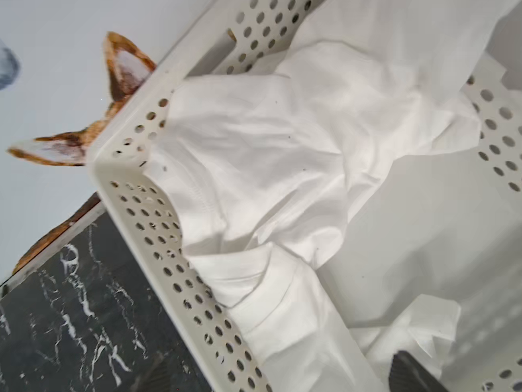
Operator: Along the horizontal axis of the image, is the white perforated basket @ (165, 227) left or right of the crumpled white t-shirt @ (281, 157)?
Robot: Left
Operator: For the gripper to avoid the crumpled white t-shirt @ (281, 157), is the correct image-space direction down or up?
Robot: Down
Operator: In the displayed image, does the white perforated basket @ (165, 227) lie down or up relative to the crumpled white t-shirt @ (281, 157)?
Robot: Down
